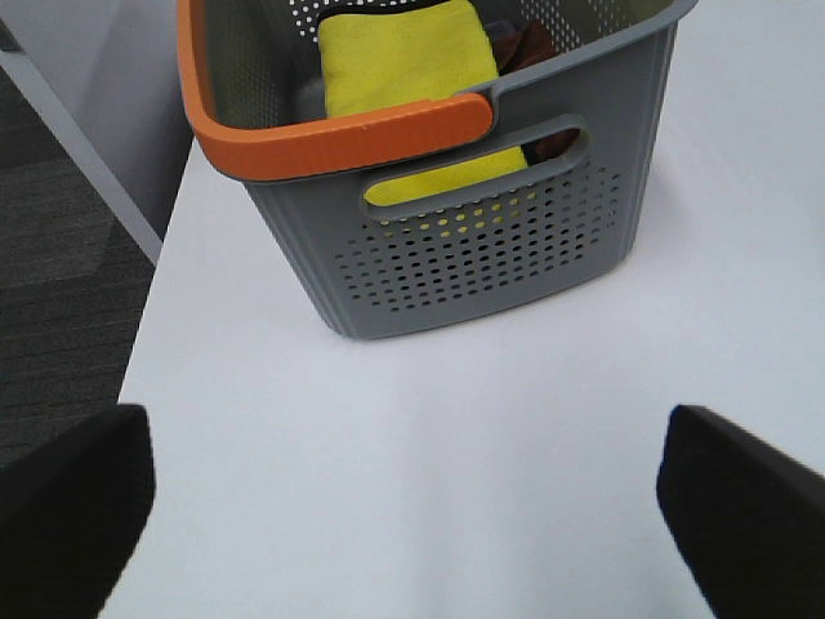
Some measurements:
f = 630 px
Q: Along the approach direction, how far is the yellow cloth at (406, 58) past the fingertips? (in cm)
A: 43.0 centimeters
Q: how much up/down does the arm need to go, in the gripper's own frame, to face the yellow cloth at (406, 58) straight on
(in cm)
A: up 5.8 centimeters
